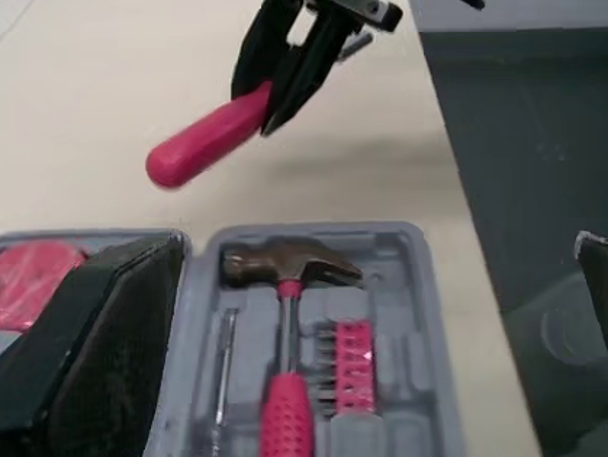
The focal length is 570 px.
For the point at (x=344, y=321) versus the point at (x=34, y=31), the deeper object is the point at (x=34, y=31).
The estimated distance from the point at (x=344, y=321) to the point at (x=163, y=318) is 0.188 m.
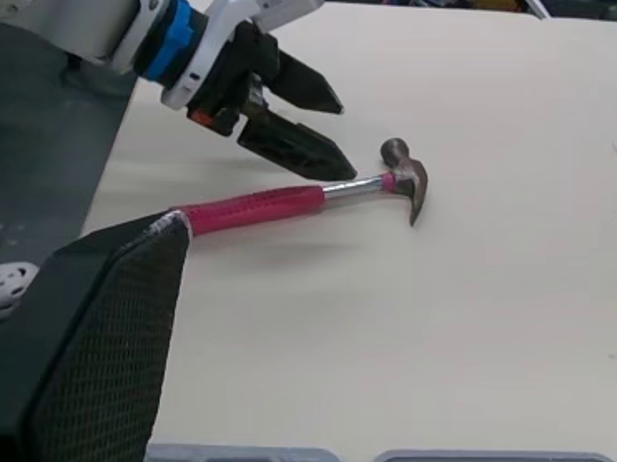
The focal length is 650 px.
The estimated distance from the point at (x=291, y=160) to the point at (x=250, y=260) is 0.064 m.
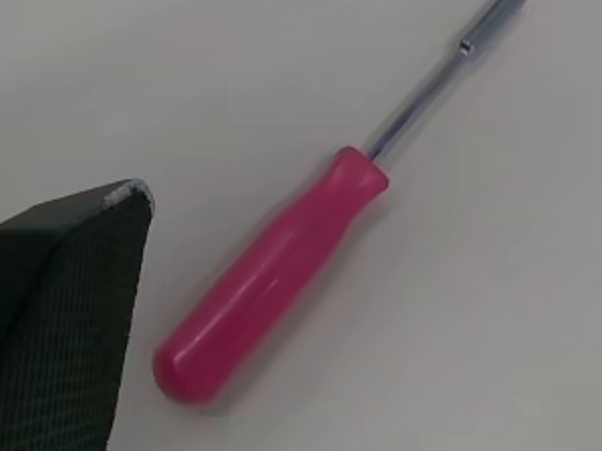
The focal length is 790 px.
The estimated distance from the point at (x=397, y=51) to the point at (x=123, y=303) is 0.176 m.
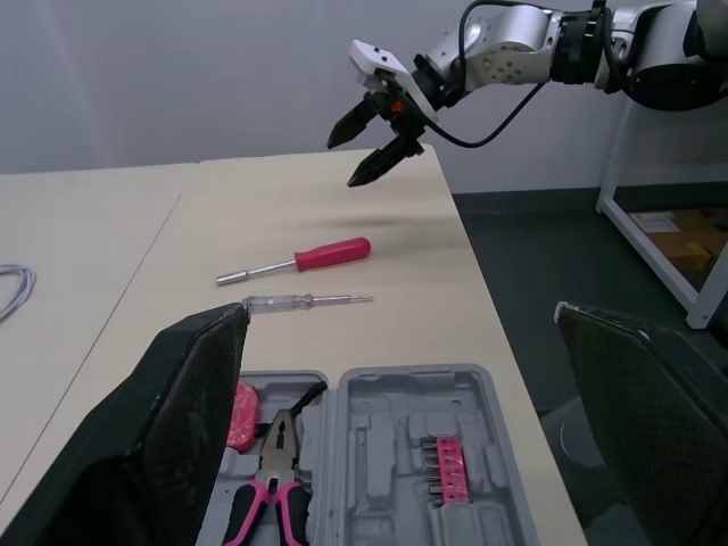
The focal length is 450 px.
The estimated distance from the point at (x=498, y=391) to the point at (x=382, y=504) is 0.129 m.
